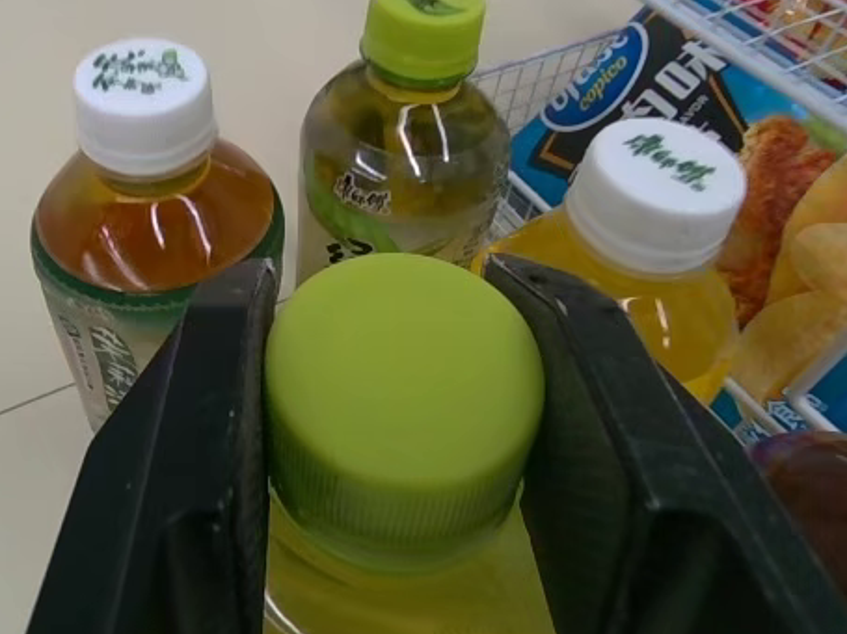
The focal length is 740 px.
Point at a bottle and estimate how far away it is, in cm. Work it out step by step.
Pixel: (159, 203)
Edges: (34, 262), (267, 176)
Size in the image = √((267 − 34)² + (262 − 176)²) = 248 px
Real size ≈ 6.0 cm
Distance = focal length × real size / size in the image = 740 × 6.0 / 248 = 17.9 cm
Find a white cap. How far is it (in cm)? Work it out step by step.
Pixel: (142, 88)
Edges: (77, 111), (213, 105)
Size in the image = √((213 − 77)² + (111 − 105)²) = 136 px
Real size ≈ 2.8 cm
Distance = focal length × real size / size in the image = 740 × 2.8 / 136 = 15.2 cm
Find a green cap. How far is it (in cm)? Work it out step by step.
Pixel: (403, 367)
Edges: (398, 253), (412, 558)
Size in the image = √((412 − 398)² + (558 − 253)²) = 305 px
Real size ≈ 3.4 cm
Distance = focal length × real size / size in the image = 740 × 3.4 / 305 = 8.2 cm
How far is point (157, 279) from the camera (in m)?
0.168
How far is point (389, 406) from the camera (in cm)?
7.4
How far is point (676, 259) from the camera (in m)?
0.139
